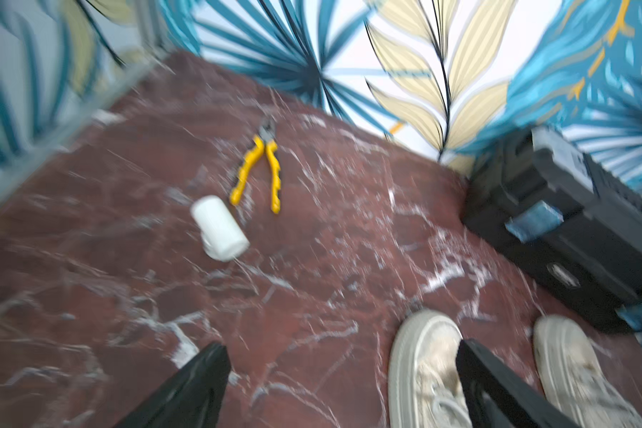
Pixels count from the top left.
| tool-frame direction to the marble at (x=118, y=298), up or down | down |
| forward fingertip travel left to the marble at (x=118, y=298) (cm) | 11.8 |
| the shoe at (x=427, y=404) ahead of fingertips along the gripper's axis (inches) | 3.2 |
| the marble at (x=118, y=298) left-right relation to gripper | left |
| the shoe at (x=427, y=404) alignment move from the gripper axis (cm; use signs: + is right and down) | [9.1, 19.8] |
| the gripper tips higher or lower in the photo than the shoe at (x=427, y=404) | higher |
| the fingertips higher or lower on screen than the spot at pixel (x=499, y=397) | higher |
